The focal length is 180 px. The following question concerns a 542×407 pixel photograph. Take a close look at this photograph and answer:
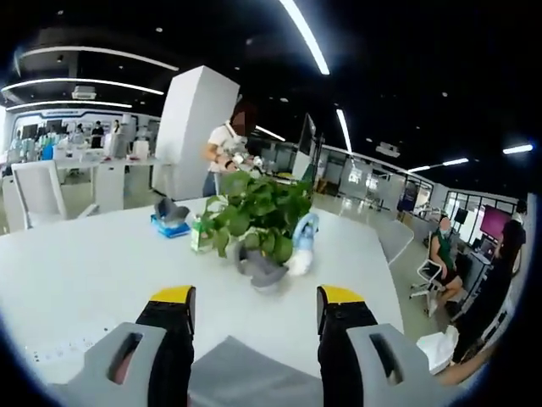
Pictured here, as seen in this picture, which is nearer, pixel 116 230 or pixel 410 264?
pixel 116 230

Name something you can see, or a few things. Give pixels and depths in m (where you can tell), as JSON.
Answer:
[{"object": "potted plant", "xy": [254, 225], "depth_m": 0.504}, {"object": "towel", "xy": [250, 381]}]

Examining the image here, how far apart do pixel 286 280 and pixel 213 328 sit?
0.284 meters

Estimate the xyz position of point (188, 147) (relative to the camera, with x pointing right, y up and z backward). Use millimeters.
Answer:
(-1302, 1025, -2830)

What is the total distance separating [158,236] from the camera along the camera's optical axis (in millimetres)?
573

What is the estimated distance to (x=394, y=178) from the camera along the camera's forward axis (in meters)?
5.143

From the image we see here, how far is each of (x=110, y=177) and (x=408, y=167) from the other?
789.6 centimetres

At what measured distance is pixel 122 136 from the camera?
88.36 inches

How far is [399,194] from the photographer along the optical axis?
5.096m

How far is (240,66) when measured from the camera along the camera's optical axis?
256.4 cm

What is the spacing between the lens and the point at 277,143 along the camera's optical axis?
5.535 metres

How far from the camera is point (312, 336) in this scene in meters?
0.317

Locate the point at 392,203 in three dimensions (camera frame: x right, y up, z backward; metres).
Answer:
(4.659, 0.073, -5.239)

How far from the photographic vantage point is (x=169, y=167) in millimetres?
2942

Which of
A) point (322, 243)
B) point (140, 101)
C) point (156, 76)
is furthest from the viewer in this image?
point (140, 101)

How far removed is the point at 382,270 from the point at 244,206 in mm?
699

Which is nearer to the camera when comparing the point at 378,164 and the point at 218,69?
the point at 218,69

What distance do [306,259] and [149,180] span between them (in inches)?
159.04
